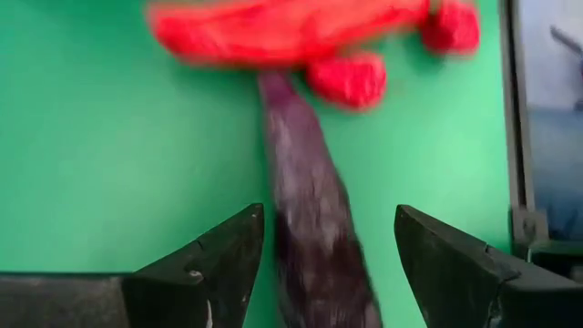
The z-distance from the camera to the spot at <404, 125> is 15.2 centimetres.
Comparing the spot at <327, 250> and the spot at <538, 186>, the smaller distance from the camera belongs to the spot at <327, 250>.
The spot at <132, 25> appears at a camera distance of 12.2 centimetres.
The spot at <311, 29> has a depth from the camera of 11.6 centimetres.
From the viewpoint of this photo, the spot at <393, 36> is 15.8 centimetres away.
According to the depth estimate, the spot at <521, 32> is 18.8 centimetres from the camera.
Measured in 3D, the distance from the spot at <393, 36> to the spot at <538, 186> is 12.0 centimetres.
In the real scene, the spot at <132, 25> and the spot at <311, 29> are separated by 7.4 centimetres, point to point.
